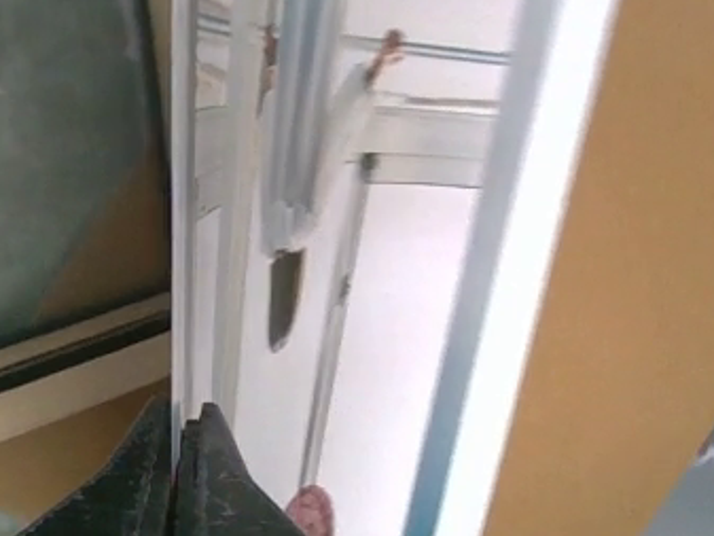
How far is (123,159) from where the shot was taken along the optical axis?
0.261m

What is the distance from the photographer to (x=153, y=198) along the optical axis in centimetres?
27.3

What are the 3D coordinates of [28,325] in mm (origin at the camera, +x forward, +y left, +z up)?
(260, 97, -17)

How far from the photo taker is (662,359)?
416 millimetres

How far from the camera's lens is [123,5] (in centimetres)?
24.6

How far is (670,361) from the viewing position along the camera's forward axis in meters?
0.421

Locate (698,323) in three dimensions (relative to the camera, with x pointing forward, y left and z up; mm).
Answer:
(422, -147, -25)

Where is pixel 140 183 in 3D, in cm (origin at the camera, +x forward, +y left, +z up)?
(26.8, 6.5, 2.5)

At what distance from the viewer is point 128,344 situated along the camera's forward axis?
28.6cm

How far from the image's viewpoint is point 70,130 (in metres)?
0.248

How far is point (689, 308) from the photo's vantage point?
41.5 centimetres

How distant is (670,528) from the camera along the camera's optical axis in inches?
24.52
